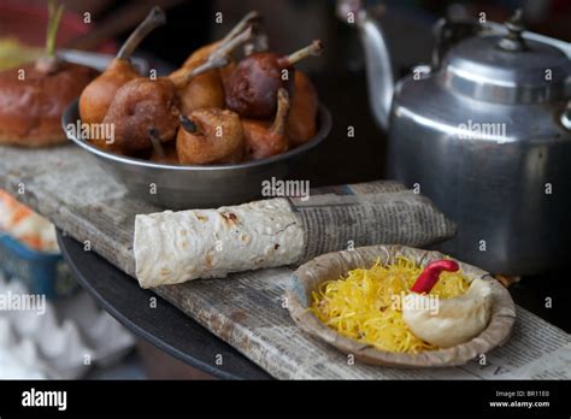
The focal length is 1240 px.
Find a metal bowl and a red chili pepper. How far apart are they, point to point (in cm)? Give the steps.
Metal bowl: pixel (196, 177), depth ≈ 97.6 cm
Red chili pepper: pixel (433, 275), depth ≈ 84.4 cm
Difference in the image plane ≈ 18.4 cm
Depth difference = 97.6 - 84.4 = 13.2 cm
Total distance = √(difference in the image plane² + depth difference²) = √(18.4² + 13.2²) = 22.6 cm
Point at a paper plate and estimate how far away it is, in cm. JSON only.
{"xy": [374, 354], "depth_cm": 80.8}
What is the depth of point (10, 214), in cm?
133.1
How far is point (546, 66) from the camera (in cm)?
98.5
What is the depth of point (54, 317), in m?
1.331
